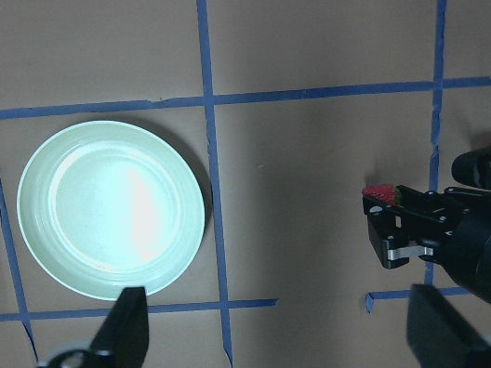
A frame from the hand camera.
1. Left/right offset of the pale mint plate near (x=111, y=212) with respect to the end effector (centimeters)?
left 17
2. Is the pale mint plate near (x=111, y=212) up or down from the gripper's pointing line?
down
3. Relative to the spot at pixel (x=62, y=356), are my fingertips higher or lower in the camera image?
higher
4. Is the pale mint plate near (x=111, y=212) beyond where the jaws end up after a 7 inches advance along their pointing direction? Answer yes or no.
yes
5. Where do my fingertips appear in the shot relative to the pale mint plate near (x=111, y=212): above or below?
below
